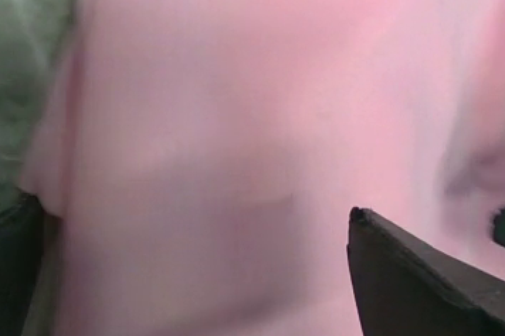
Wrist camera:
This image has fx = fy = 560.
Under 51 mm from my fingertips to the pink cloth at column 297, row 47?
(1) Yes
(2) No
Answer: 2
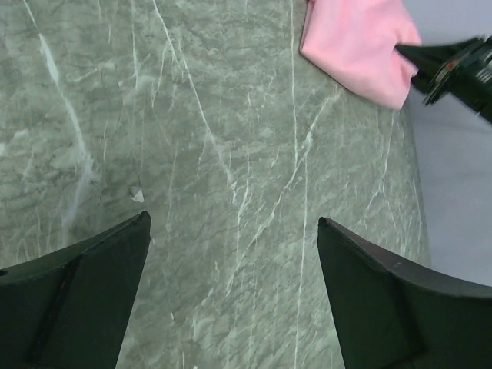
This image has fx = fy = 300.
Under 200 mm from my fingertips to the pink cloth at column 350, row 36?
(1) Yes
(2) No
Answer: 2
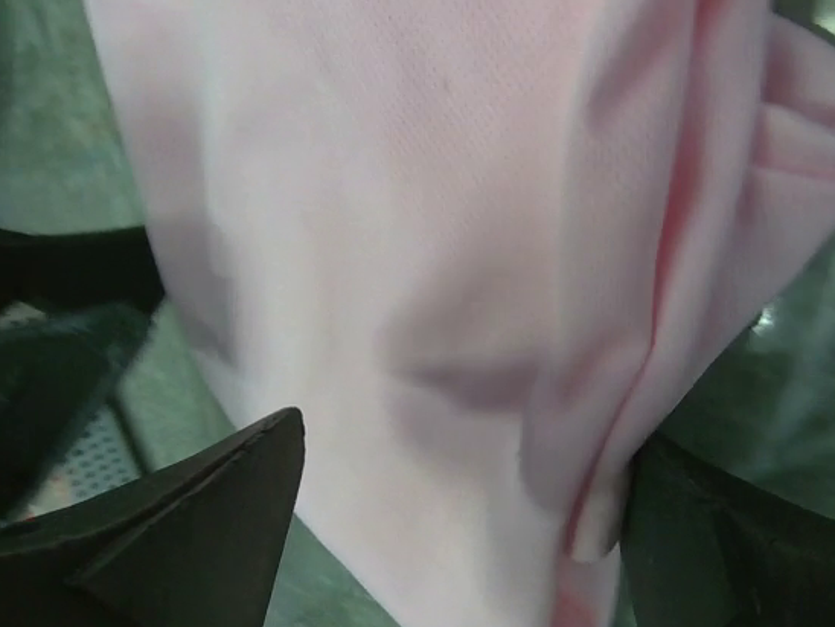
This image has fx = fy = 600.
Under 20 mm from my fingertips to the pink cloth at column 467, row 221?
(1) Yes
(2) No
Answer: 2
